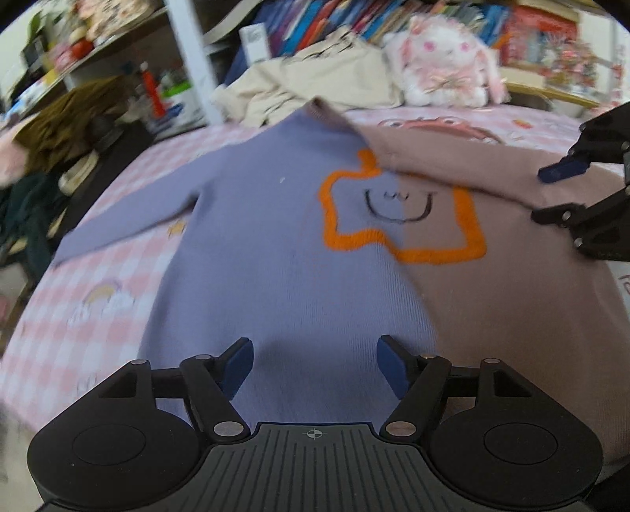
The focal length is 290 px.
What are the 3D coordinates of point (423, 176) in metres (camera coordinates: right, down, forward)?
(0.105, -0.092, 0.262)

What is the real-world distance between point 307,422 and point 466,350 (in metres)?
0.097

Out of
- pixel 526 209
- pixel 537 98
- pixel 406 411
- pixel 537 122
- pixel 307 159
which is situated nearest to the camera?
pixel 406 411

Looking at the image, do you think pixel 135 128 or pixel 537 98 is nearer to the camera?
pixel 537 98

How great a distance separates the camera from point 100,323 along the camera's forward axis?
0.216m

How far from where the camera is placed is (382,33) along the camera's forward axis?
42.7 cm

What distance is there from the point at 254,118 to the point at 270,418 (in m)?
0.460

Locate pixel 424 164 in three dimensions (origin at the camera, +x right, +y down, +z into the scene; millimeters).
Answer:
(104, -103, 256)

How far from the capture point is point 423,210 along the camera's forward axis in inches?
9.08

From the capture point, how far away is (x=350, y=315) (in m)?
0.178

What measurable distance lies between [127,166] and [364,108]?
0.479 metres

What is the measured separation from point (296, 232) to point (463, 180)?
0.162m

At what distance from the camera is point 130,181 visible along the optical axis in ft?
1.399

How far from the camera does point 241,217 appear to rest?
0.866 ft

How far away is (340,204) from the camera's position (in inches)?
9.81

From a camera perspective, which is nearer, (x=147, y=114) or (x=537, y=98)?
(x=537, y=98)

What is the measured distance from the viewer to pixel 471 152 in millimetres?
253
